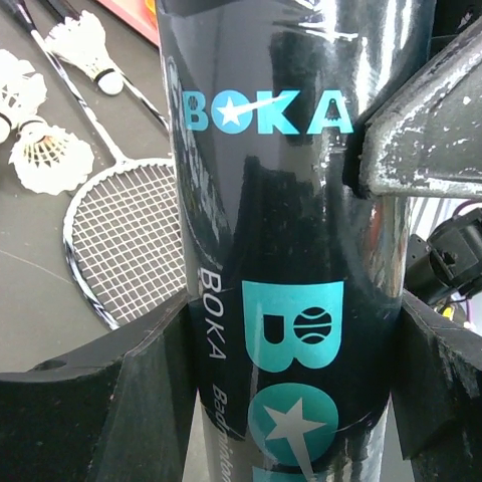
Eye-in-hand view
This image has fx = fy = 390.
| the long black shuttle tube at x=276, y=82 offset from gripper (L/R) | 0.4 cm to the left |
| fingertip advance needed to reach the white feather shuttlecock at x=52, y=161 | 21.1 cm |
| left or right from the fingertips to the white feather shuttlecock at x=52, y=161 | left |
